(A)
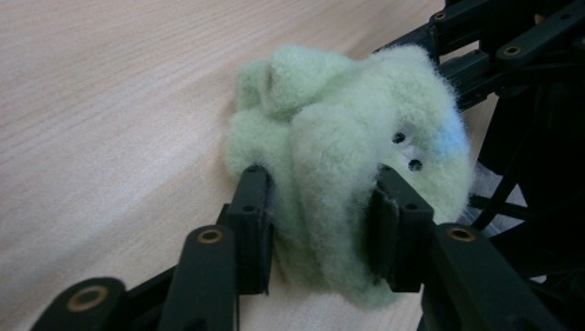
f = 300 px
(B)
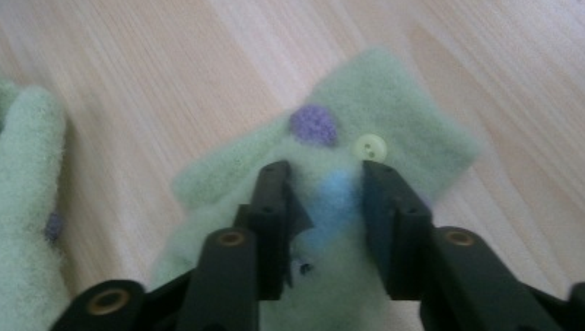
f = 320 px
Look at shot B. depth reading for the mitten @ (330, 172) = 9.2 cm
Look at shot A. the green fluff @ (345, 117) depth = 7.7 cm
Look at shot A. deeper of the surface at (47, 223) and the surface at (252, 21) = The surface at (252, 21)
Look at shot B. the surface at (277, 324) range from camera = 8.9 cm
